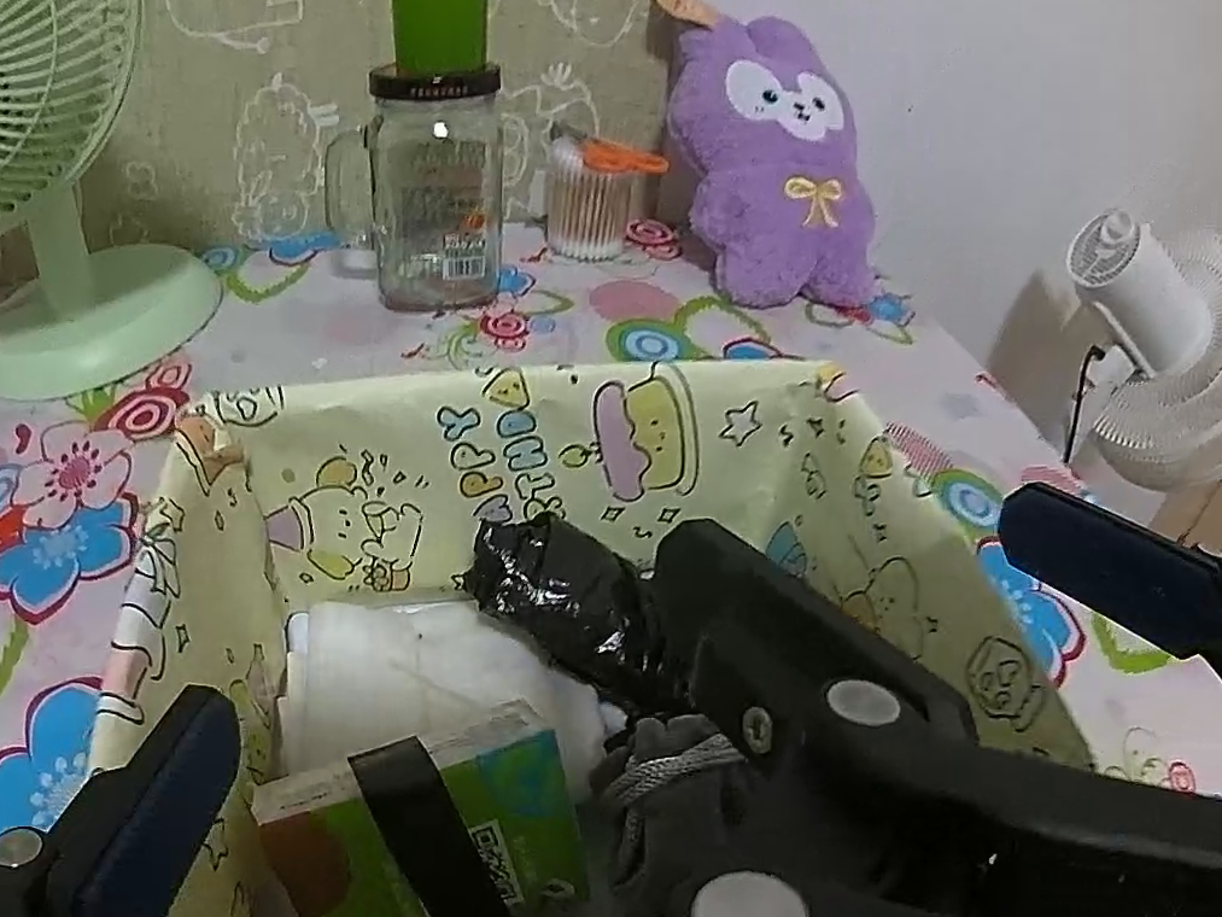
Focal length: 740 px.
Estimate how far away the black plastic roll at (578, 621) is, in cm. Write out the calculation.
Physical size ≈ 3.7 cm
Edges: (550, 663), (623, 557)
Size in the image = √((623 - 550)² + (663 - 557)²) = 129 px
Distance = focal length · physical size / size in the image = 740 · 3.7 / 129 = 21.2 cm
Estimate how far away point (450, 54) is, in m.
0.340
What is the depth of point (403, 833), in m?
0.152
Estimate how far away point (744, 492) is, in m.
0.236
